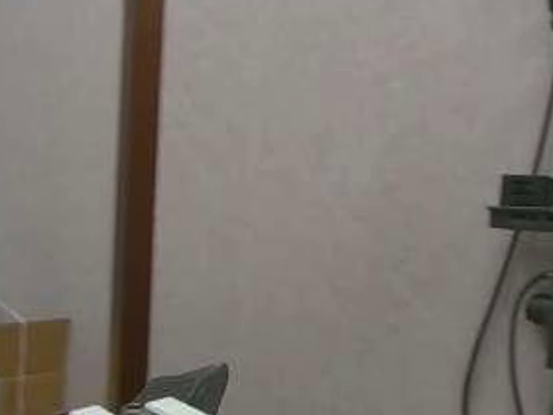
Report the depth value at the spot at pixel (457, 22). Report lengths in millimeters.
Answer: Approximately 1546 mm.
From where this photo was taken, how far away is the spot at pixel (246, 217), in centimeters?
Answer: The camera is 189.1 cm from the spot at pixel (246, 217).
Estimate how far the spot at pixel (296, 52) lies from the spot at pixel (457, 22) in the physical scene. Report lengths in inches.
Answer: Somewhere around 16.5 in.
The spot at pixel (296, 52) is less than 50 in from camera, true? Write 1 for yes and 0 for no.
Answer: 0
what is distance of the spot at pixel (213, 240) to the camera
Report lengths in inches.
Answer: 77.0 in from the camera.
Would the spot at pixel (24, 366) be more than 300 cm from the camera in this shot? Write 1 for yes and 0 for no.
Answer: 0
